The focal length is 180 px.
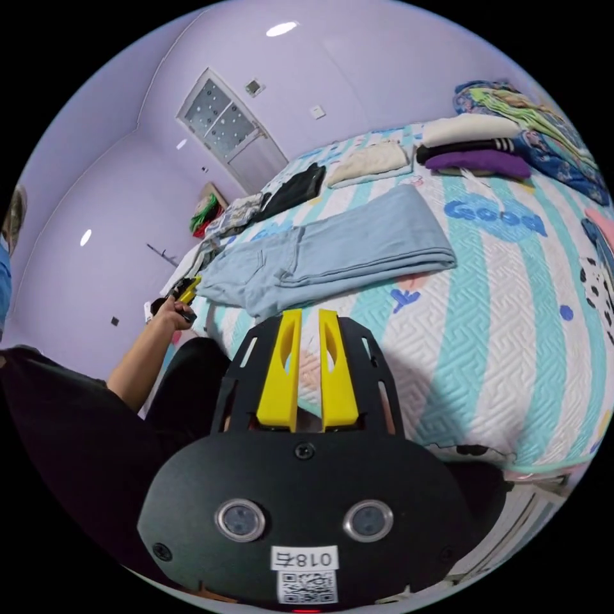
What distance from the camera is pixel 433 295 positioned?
21.2 cm

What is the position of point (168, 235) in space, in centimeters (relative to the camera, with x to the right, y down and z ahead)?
(-187.4, -106.0, 184.2)

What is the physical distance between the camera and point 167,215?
174.7 centimetres

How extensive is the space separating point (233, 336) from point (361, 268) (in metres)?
0.33

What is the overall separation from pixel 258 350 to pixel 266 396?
2.7 centimetres

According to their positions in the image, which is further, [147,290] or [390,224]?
[147,290]

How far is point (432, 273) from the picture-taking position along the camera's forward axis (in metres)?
0.23

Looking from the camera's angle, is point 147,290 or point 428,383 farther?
point 147,290

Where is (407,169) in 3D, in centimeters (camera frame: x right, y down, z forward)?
(28.4, -42.1, 38.0)

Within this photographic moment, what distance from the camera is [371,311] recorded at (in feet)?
0.82

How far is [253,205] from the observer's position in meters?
0.82

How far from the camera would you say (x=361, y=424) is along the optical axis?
0.198 feet

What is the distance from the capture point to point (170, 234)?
6.104ft

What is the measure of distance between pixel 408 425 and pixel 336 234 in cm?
35.7

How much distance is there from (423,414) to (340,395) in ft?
0.51

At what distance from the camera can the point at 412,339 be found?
0.20 metres

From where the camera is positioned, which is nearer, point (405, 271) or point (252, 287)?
point (405, 271)

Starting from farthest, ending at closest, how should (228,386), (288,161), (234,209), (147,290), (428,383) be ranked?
(147,290) > (288,161) > (234,209) > (428,383) > (228,386)

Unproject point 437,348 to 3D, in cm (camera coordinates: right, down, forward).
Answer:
(15.0, 4.0, 17.9)

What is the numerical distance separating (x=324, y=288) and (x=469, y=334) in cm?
22.3

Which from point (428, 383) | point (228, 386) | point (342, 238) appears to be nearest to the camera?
point (228, 386)

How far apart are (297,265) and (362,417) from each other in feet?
1.14

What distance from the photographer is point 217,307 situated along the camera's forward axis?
0.52 m
